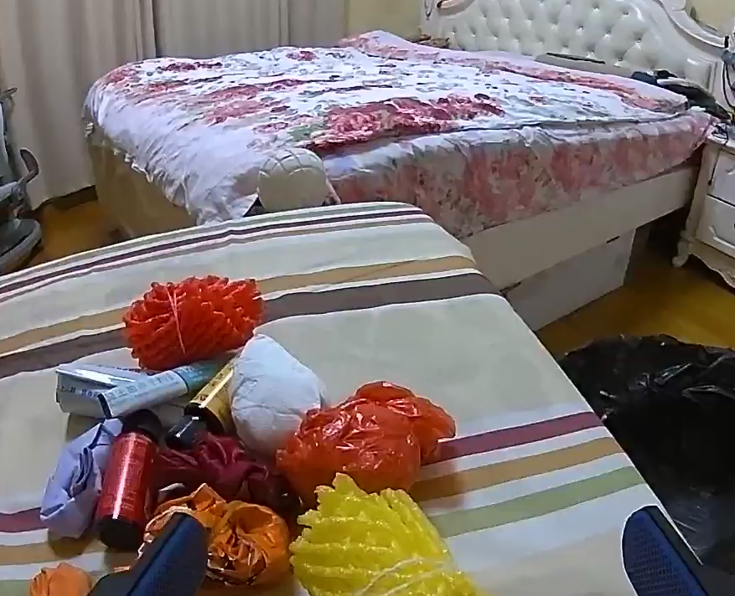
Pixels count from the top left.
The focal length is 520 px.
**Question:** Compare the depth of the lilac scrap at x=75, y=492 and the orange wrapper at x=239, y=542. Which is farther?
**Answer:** the lilac scrap

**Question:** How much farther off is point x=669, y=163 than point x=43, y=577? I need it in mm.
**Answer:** ~1235 mm

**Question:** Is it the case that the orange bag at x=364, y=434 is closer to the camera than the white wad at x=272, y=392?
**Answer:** yes

